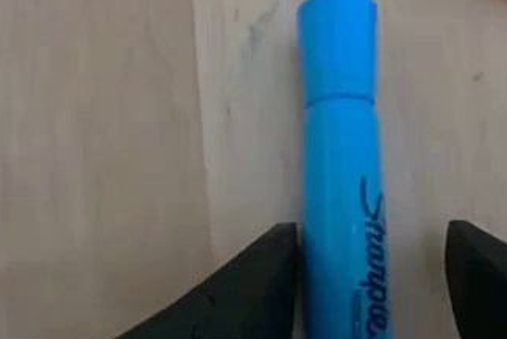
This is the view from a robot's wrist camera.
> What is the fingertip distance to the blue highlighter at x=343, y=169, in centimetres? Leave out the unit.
2.4
